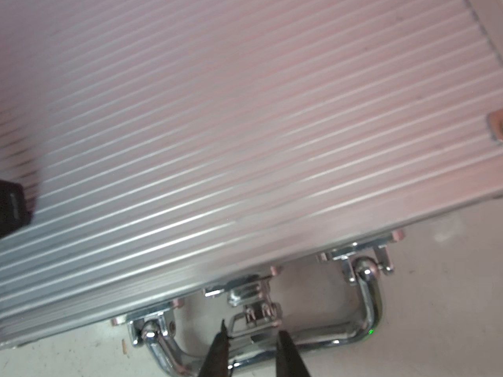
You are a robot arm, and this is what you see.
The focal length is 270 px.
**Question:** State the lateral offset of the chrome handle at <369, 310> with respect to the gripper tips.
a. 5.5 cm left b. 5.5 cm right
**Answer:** b

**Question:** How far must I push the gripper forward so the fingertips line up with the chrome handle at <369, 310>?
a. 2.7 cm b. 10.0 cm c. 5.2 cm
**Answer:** a

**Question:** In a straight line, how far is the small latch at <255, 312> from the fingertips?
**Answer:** 1.4 cm.

